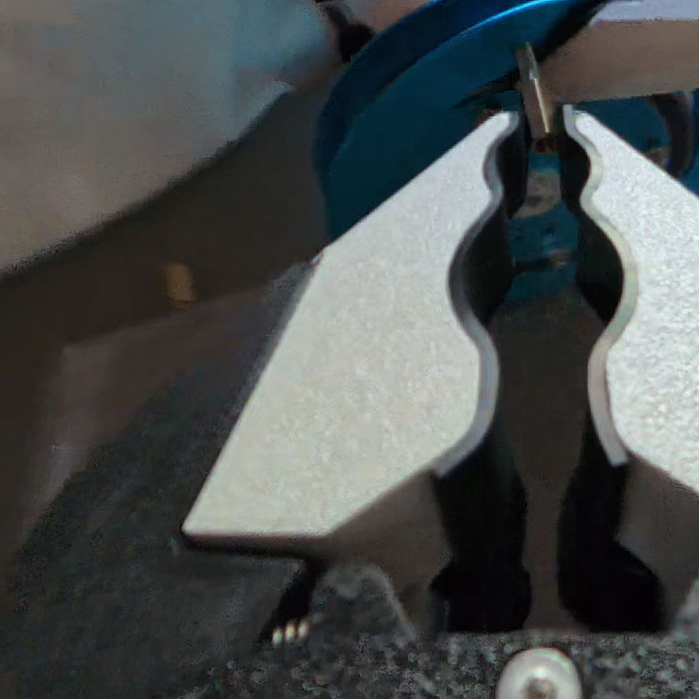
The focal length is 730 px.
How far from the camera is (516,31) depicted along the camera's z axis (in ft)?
0.45

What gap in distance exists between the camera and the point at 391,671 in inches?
2.28

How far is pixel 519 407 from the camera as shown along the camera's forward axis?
23.1 cm

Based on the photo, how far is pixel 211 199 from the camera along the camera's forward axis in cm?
28.7

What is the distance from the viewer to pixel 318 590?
0.221 ft

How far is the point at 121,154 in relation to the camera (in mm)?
273
